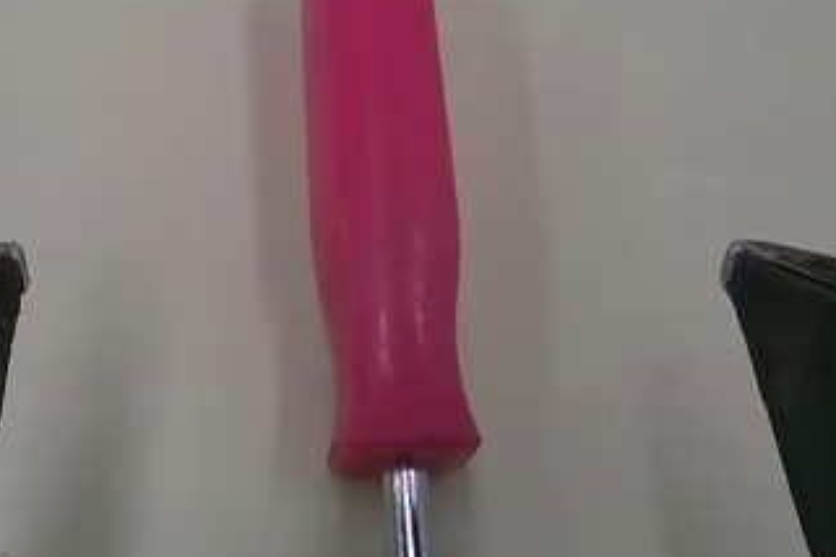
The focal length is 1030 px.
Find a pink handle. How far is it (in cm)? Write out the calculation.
Pixel: (378, 136)
Endpoints: (310, 199), (453, 188)
Span in pixels = √((453 − 310)² + (199 − 188)²) = 143 px
Real span ≈ 2.0 cm
Depth = focal length × real span / span in pixels = 1030 × 2.0 / 143 = 14.4 cm
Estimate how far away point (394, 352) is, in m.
0.134
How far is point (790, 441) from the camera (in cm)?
9.0
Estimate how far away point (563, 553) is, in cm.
13.9
